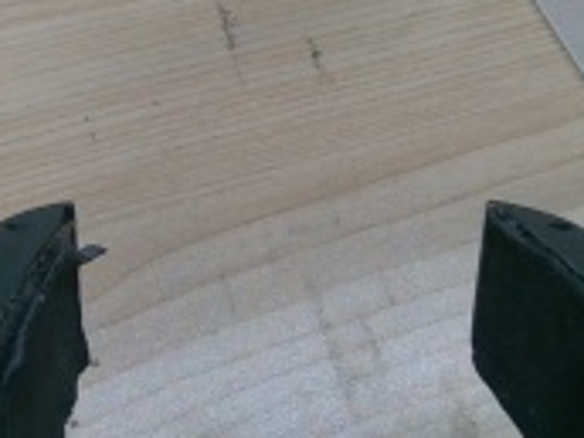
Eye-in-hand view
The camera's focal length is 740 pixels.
Find the depth of the spot at pixel (293, 39). Around 20.4 cm
Distance from camera: which is greater, the spot at pixel (130, 100) or the spot at pixel (235, 341)? The spot at pixel (130, 100)
Q: distance between the spot at pixel (130, 100) and the spot at pixel (235, 341)? Around 7.3 cm
Report the depth value at the spot at pixel (45, 368). Around 8.1 cm
Camera-to-spot at pixel (453, 202) range? Around 18.2 cm
What is the distance between the spot at pixel (453, 202) and the spot at pixel (392, 283), measured point to point? Around 2.6 cm
